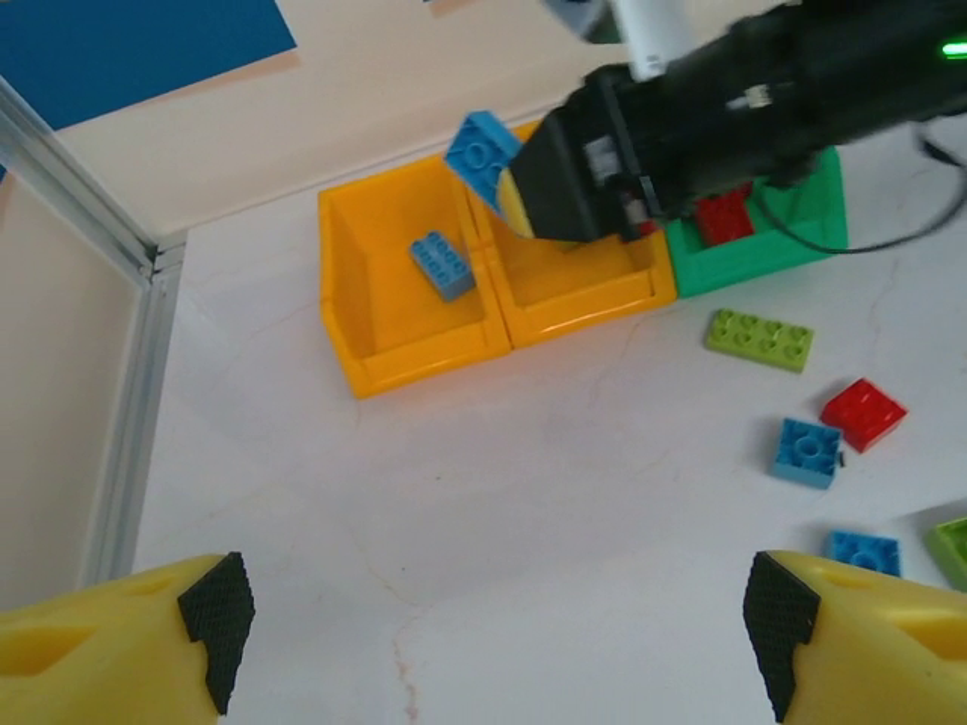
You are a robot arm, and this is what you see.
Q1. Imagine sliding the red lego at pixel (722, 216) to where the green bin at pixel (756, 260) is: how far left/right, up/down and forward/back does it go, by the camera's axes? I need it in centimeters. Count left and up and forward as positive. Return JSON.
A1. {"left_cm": -1, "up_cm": -4, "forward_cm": -4}

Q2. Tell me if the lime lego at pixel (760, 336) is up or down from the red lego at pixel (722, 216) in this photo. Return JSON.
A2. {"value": "down"}

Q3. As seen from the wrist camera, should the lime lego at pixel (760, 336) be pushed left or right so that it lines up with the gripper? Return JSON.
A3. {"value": "left"}

